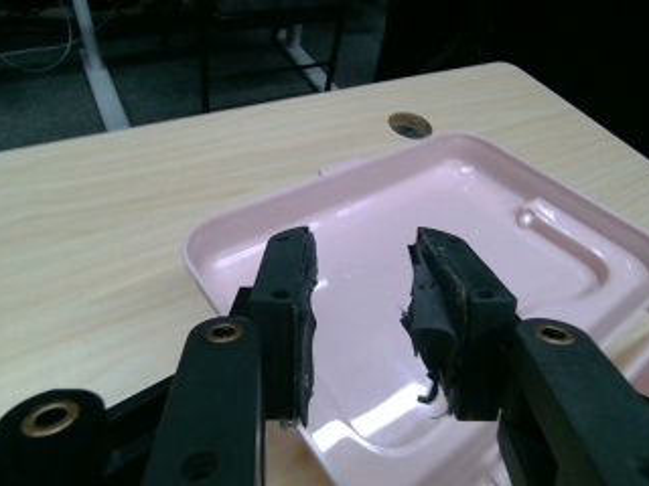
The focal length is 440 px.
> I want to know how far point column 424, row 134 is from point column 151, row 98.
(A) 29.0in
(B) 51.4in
B
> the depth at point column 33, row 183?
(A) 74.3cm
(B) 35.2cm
B
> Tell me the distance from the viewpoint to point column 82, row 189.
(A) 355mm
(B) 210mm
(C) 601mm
A
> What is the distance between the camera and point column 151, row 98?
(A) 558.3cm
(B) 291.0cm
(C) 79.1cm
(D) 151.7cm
D
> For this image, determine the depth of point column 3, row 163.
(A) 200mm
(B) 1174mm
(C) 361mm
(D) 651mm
C
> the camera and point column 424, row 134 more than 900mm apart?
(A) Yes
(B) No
B
